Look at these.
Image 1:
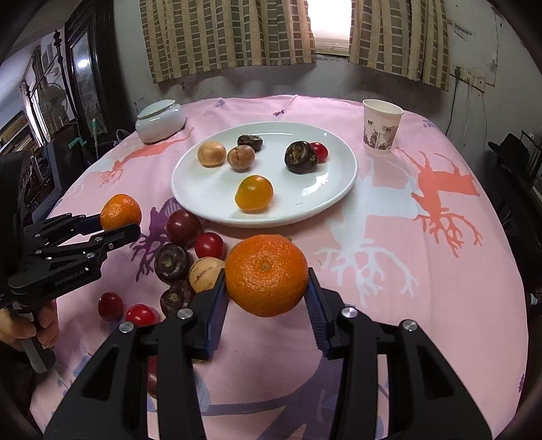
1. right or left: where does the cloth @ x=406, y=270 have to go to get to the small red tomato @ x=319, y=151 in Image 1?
Left
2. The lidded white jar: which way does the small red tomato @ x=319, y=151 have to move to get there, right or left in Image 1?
Left
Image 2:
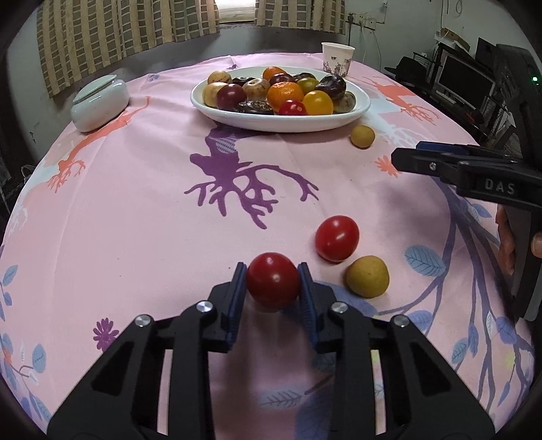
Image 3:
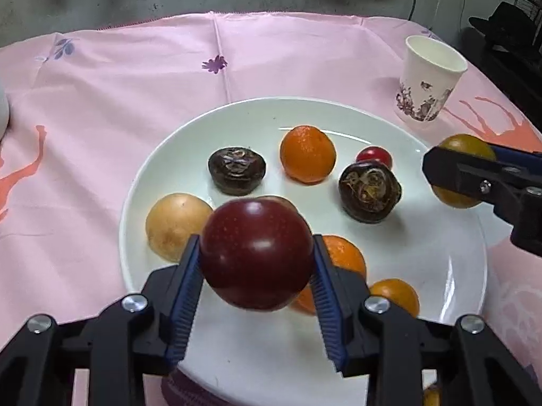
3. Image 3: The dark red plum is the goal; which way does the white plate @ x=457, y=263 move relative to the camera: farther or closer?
Closer
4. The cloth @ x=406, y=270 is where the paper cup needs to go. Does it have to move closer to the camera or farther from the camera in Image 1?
Closer
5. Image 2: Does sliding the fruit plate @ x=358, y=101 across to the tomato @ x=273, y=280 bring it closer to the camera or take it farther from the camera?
Closer
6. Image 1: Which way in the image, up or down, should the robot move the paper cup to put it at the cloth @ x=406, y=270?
Down
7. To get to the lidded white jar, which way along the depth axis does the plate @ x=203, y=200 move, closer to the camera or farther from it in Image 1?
Farther
